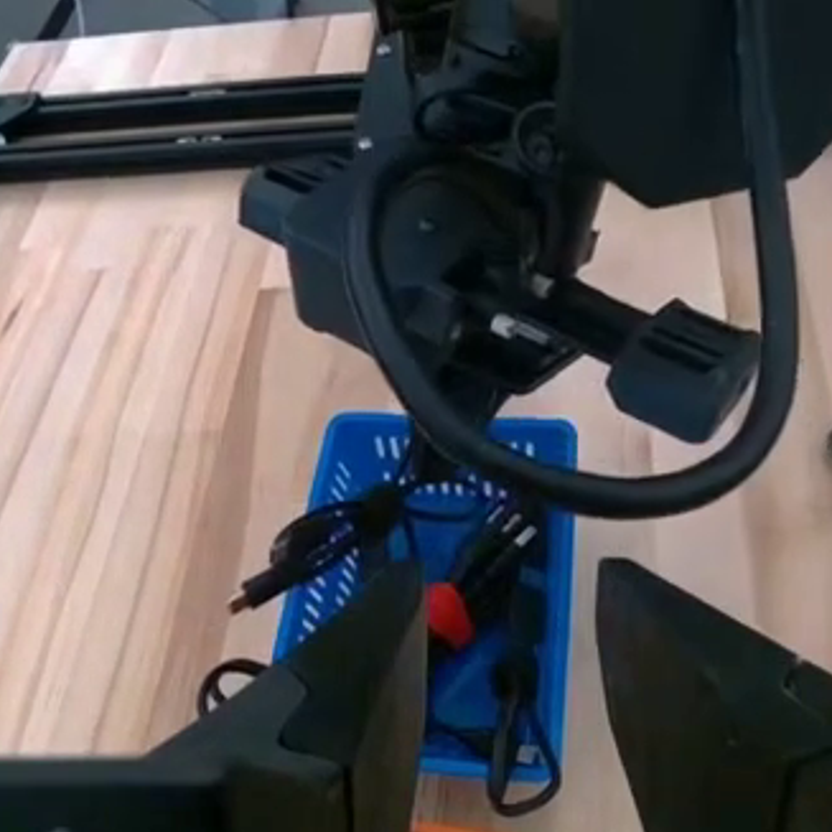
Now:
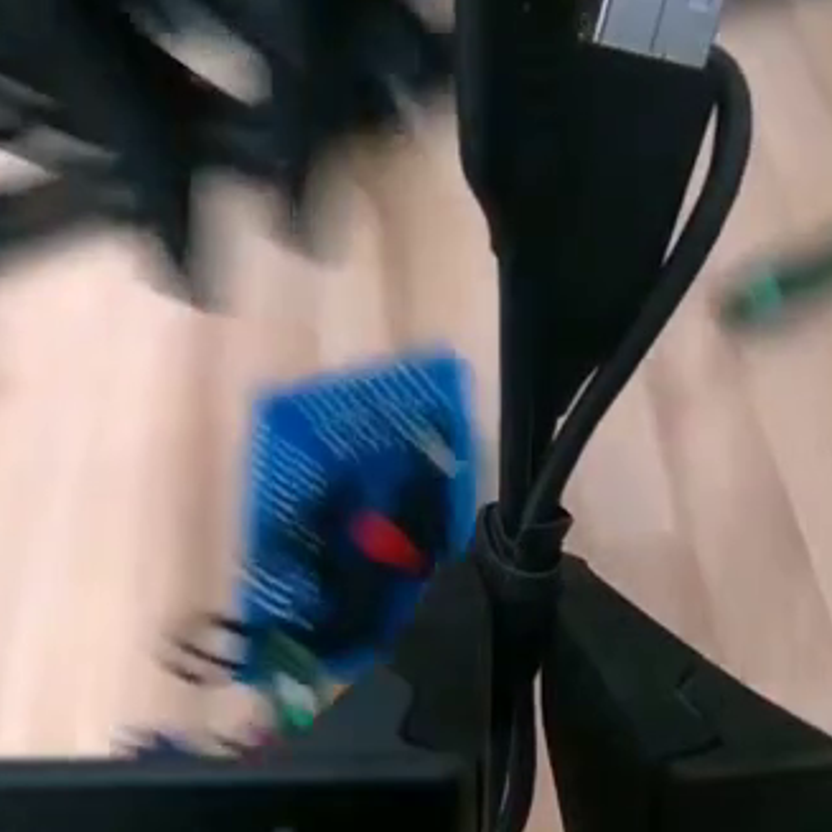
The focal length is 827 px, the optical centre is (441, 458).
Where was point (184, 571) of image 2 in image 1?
[189, 583]
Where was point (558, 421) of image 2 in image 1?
moved
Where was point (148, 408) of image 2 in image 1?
[176, 387]
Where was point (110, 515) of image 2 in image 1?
[110, 497]
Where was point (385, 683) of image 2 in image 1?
on the gripper
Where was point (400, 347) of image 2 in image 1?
hidden
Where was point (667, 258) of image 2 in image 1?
moved
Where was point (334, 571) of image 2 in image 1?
hidden
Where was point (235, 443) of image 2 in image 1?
[272, 452]
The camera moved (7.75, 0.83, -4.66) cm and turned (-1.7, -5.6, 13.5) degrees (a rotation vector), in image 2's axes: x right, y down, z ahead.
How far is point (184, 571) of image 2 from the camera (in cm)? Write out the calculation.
Match in image 1: (189, 583)
Lens distortion: small
Without the rotation = (189, 583) rotated by (1.7, 5.6, -13.5) degrees = (307, 600)
Shift in x = 307 - 184 = 123 px
Pixels from centre = 307 - 441 = -134 px
Depth = (focal length · move right - pixels from centre · move ahead) / shift = (827 · 7.75 - (-134) · (-4.66)) / 123 = (6409.25 - 624.44) / 123 = 5784.81 / 123 = 47.0 cm
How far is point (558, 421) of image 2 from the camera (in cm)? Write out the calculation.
Match in image 1: it moved, so can't triangulate
Estimated depth ≈ 10.2 cm
